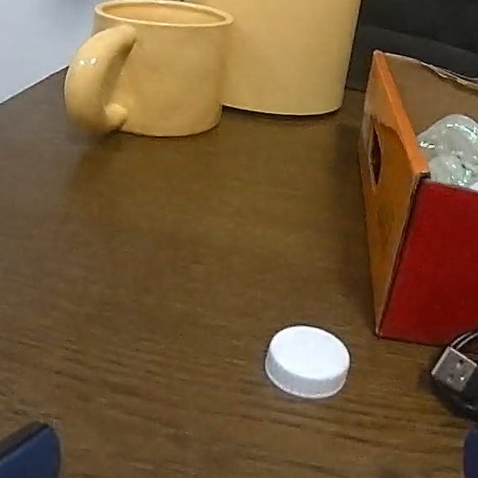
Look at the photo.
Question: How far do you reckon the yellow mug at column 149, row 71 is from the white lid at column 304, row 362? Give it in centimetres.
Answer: 24 cm or so.

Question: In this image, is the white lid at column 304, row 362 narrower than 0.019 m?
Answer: no

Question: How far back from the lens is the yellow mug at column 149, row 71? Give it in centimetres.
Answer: Roughly 38 cm from the viewpoint.

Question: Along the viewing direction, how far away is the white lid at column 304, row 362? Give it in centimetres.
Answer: Roughly 22 cm.

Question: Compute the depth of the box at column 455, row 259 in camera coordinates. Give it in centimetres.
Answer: That's 23 cm.

